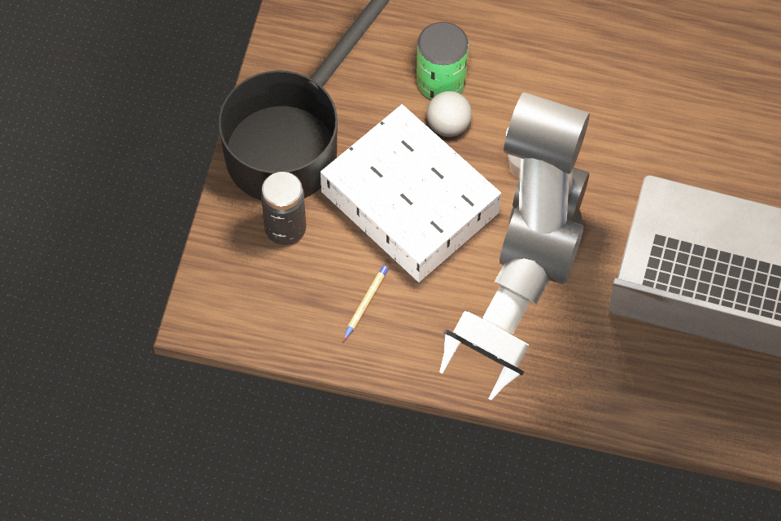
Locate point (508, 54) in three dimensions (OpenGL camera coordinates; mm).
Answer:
(178, 311, -3099)

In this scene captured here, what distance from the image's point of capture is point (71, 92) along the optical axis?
413.3cm

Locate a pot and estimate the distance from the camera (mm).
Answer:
[286,120], 3041 mm

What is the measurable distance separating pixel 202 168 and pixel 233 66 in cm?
24.2

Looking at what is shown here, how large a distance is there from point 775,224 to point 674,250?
0.505 ft

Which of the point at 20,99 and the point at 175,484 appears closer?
the point at 175,484

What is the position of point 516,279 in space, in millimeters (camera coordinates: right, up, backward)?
(157, -24, -2571)

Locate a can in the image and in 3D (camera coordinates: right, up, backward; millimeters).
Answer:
(442, 59), at (75, 289, -2964)

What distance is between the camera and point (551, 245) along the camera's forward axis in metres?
2.56

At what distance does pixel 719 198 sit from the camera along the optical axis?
297.6 cm

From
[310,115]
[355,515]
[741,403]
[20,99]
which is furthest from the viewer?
[20,99]

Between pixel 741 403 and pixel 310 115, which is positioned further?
pixel 310 115

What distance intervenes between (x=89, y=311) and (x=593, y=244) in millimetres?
1299

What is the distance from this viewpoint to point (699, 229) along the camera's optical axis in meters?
2.95

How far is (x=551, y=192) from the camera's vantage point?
254.7 centimetres

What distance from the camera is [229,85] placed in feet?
13.59

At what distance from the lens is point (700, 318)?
2767 mm

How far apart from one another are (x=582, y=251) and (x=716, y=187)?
0.737 ft

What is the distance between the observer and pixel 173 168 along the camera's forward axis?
13.308ft
